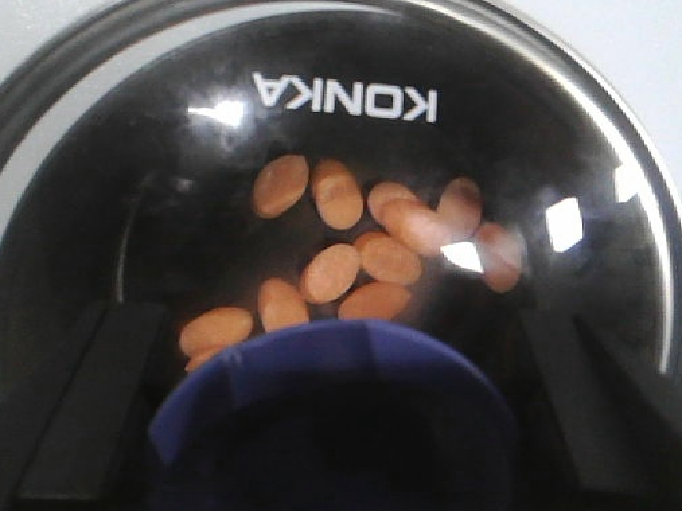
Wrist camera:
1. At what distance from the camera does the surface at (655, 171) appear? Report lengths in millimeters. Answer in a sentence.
The depth of the surface at (655, 171) is 235 millimeters.
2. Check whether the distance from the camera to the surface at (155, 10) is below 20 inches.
yes
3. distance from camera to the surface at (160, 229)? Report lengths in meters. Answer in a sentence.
The estimated depth of the surface at (160, 229) from the camera is 0.235 meters.
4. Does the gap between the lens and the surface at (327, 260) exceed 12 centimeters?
yes
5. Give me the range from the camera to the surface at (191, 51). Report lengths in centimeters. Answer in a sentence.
The z-distance from the camera to the surface at (191, 51) is 21.3 centimeters.
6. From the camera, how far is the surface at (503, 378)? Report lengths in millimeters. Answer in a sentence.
Looking through the camera, the surface at (503, 378) is about 110 millimeters away.
